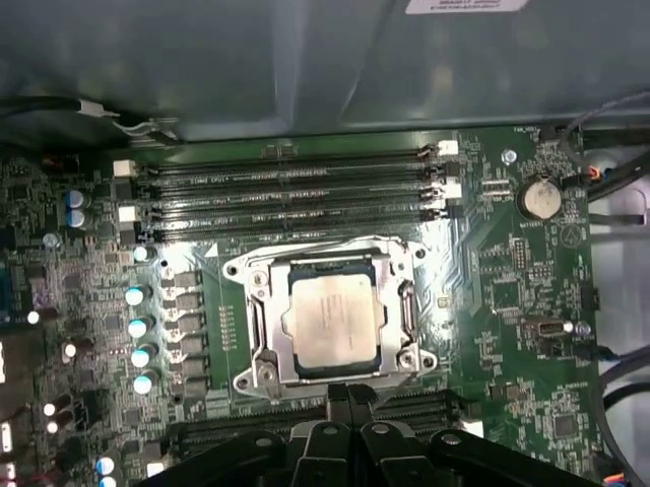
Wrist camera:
Query: Work out how far the cpu cover @ (406, 305) is from the camera's viewpoint. [cm] Just the number.
Result: 19.9
Query: Give me the direct distance from the spot at (588, 171) to the green circuit board @ (508, 264). [cm] Just the number.
Result: 5.9
Query: Now find how far the spot at (238, 373) is from the cpu cover @ (406, 305). [cm] Just the number.
Result: 8.9
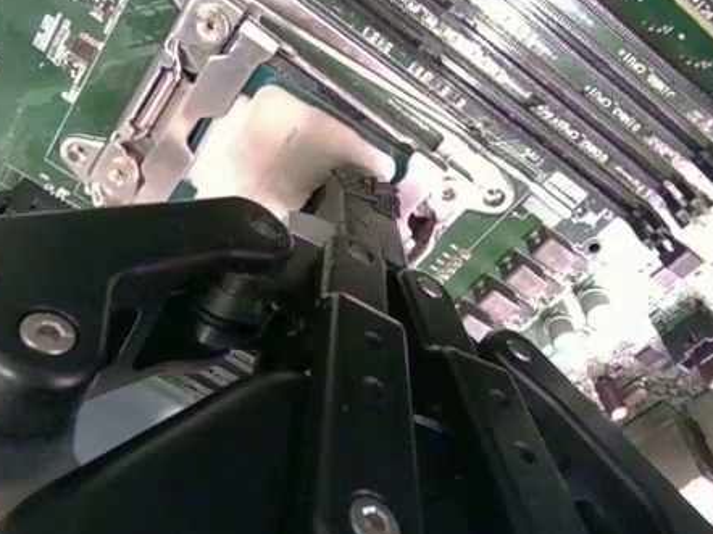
Query: Work out how far the pale silver cpu @ (257, 160) is from the camera's viewpoint. [cm] Just the number.
Result: 15.5
Query: Give me the direct distance from the spot at (191, 317) to the pale silver cpu @ (257, 160). [cm] Just the number.
Result: 6.1
Query: Now find how far the spot at (497, 452) is from the spot at (691, 341). [cm] Just the number.
Result: 12.5
